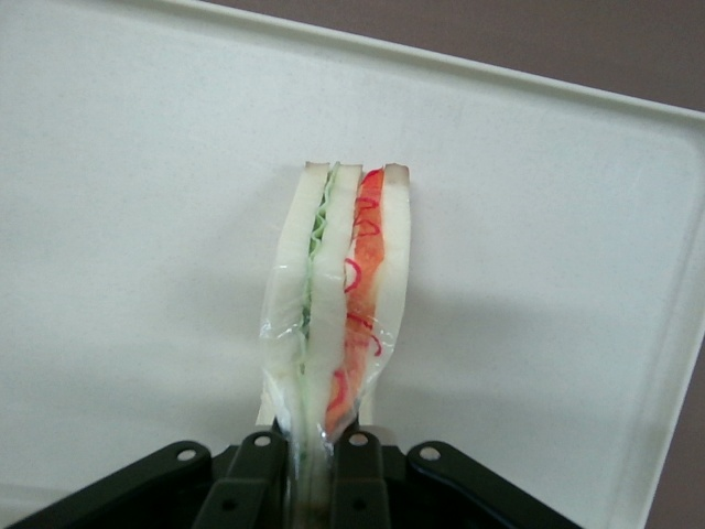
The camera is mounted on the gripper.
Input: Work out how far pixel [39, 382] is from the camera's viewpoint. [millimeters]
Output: approx. 211 mm
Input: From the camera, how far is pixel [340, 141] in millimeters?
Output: approx. 203 mm
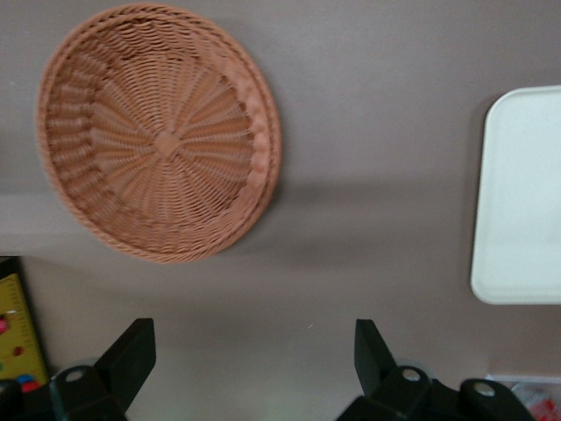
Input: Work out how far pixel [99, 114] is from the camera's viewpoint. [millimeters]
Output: approx. 432 mm
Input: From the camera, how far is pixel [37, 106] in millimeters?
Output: approx. 391 mm
